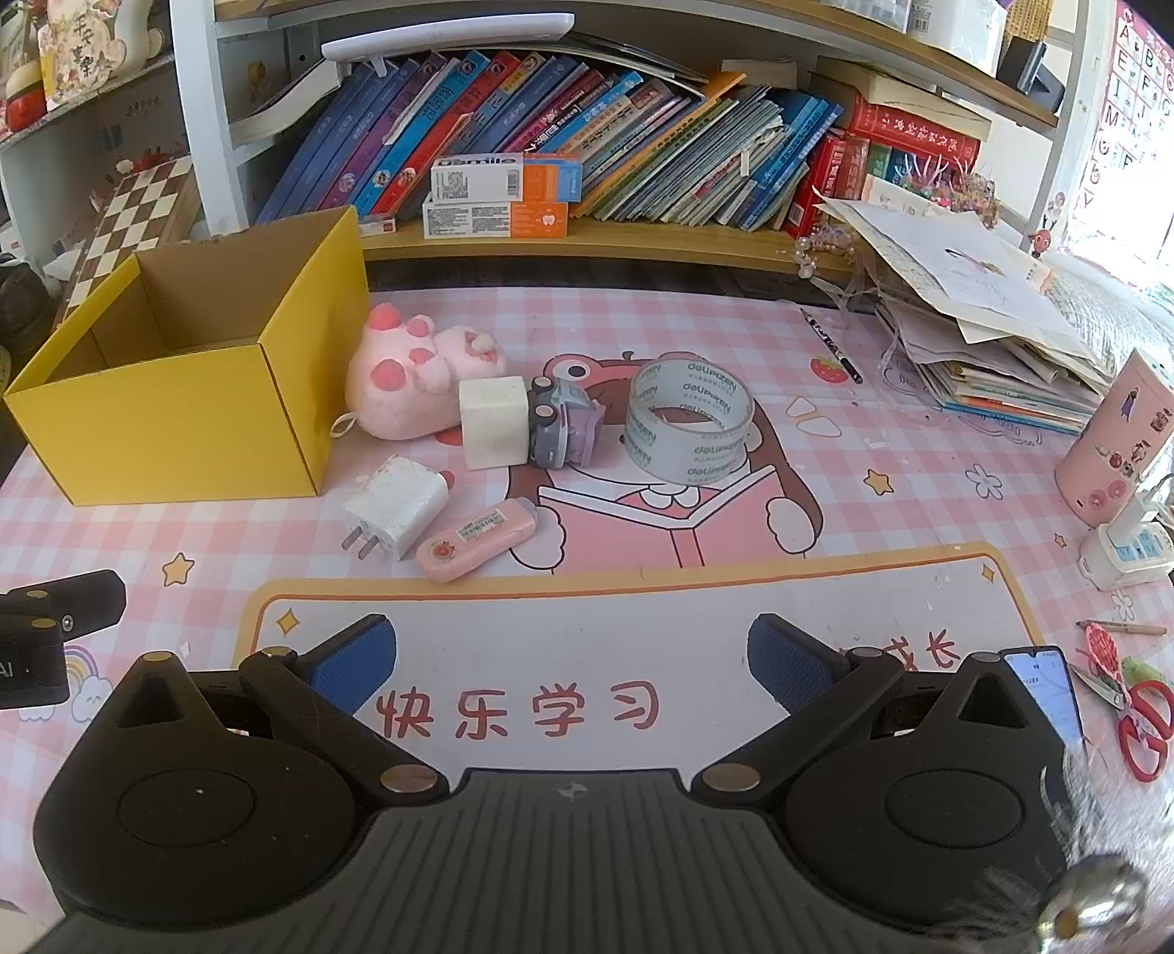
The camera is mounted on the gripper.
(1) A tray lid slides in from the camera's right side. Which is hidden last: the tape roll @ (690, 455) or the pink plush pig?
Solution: The pink plush pig.
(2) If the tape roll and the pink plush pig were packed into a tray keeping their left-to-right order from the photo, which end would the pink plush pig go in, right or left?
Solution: Left.
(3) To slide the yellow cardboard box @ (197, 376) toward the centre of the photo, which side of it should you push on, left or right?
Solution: Left.
